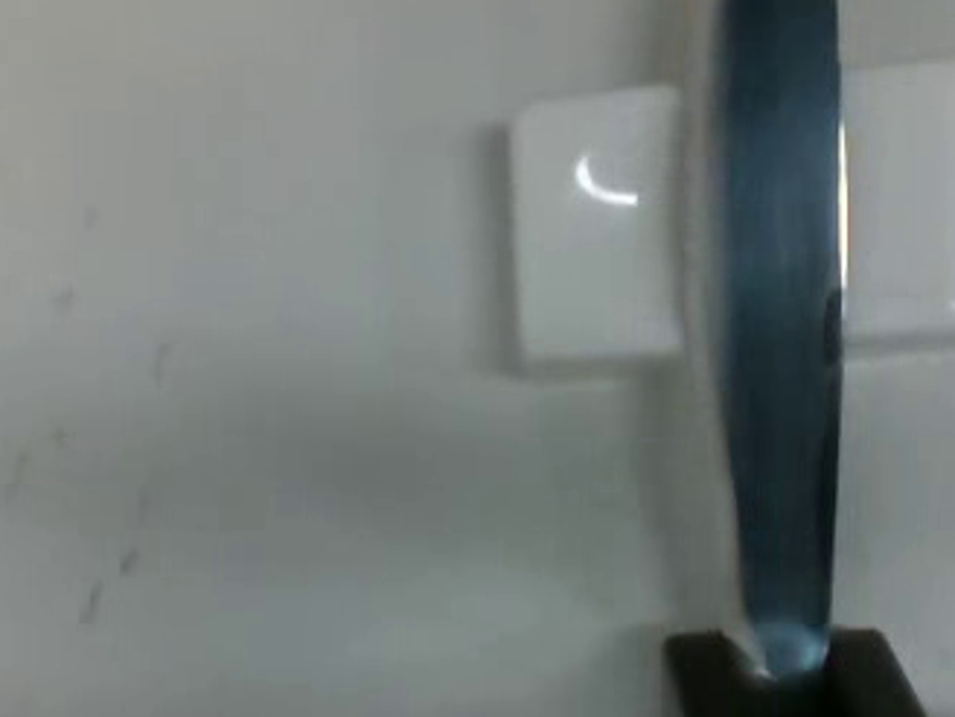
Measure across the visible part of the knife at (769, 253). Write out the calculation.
Physical span ≈ 1.3 cm
Endpoints: (717, 253), (842, 253)
Span in the image = 842 - 717 = 125 px
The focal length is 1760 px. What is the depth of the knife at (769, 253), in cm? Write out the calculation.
Depth = focal length · physical span / span in the image = 1760 · 1.3 / 125 = 18.3 cm
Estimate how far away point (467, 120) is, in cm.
22.1
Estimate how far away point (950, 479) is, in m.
0.21
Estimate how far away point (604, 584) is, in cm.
21.6
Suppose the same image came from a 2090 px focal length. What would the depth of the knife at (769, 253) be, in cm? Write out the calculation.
Depth = focal length · physical span / span in the image = 2090 · 1.3 / 125 = 21.7 cm
